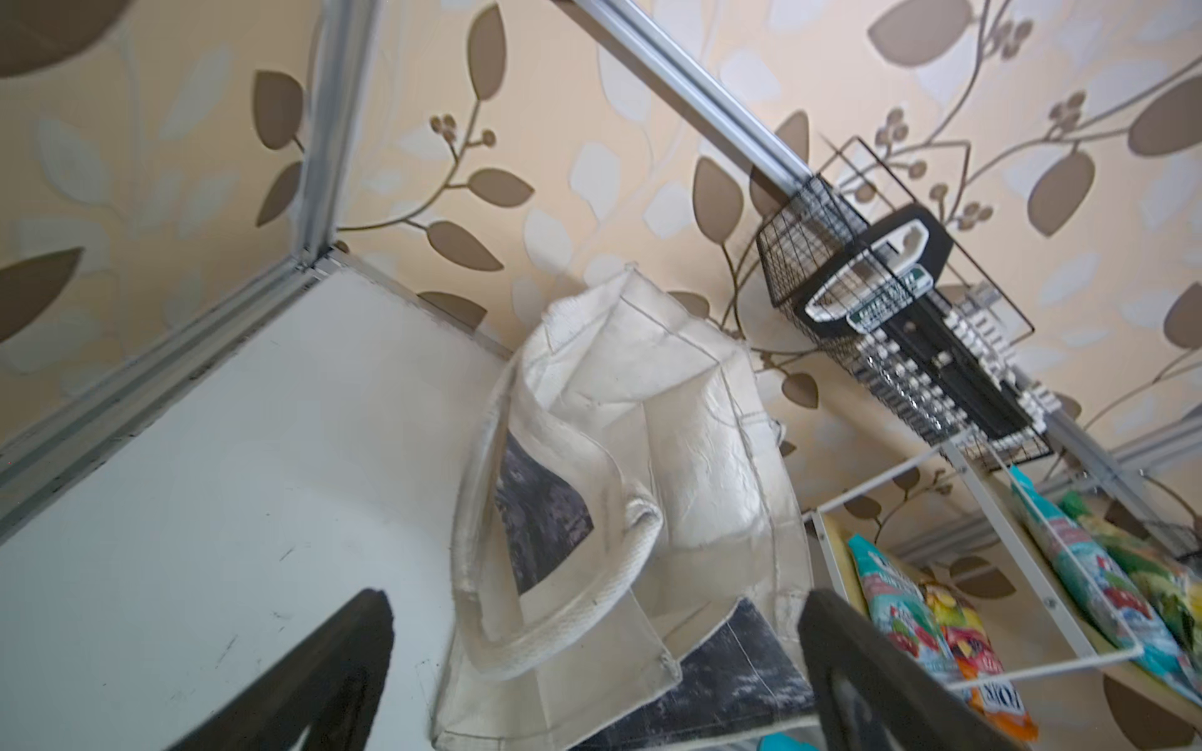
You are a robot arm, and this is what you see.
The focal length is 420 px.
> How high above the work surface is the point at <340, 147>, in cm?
12.3 cm
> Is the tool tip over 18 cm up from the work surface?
Yep
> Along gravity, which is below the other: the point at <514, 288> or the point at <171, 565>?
The point at <171, 565>
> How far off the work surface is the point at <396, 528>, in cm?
0.0 cm
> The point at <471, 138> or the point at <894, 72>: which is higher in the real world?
The point at <894, 72>
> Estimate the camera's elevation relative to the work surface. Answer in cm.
42.6 cm
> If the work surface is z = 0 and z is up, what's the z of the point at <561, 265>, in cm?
15.3 cm
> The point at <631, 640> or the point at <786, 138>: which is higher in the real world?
The point at <786, 138>
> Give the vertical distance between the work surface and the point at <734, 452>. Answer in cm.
21.4 cm
